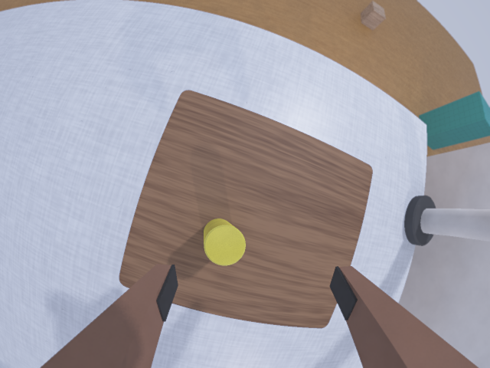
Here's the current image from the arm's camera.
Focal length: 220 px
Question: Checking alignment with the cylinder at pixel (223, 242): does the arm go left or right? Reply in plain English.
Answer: In this image, the cylinder at pixel (223, 242) sits on the gripper's left.

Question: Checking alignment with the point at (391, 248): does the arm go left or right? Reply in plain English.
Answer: In this image, the point at (391, 248) sits on the gripper's right.

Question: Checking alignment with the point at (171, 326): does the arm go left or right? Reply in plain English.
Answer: In this image, the point at (171, 326) sits on the gripper's left.

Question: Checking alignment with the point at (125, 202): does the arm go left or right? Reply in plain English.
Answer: In this image, the point at (125, 202) sits on the gripper's left.

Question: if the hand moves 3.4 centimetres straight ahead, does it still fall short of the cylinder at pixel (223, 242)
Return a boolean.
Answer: True

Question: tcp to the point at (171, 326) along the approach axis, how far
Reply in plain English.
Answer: In the pointing direction, the distance still to close between the jaws and the point at (171, 326) is 71 millimetres.

